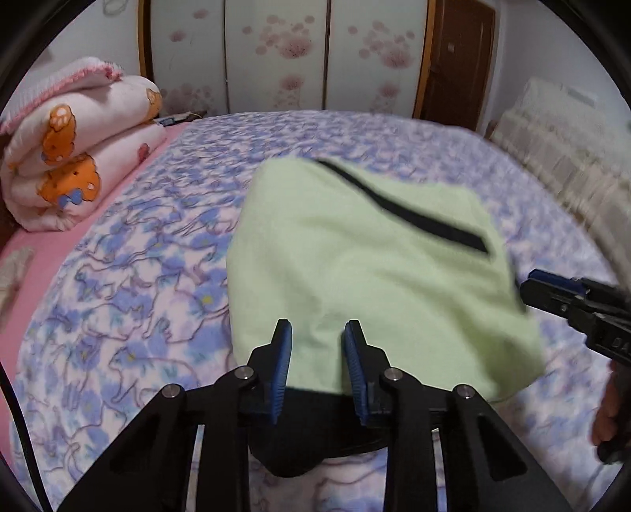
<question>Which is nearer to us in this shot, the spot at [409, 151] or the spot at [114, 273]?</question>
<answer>The spot at [114, 273].</answer>
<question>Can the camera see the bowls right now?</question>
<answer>No.</answer>
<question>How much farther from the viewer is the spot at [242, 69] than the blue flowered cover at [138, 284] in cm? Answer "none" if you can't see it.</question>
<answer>90.9 cm.</answer>
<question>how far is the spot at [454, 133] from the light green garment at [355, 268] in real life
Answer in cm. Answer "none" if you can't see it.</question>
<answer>115.4 cm.</answer>
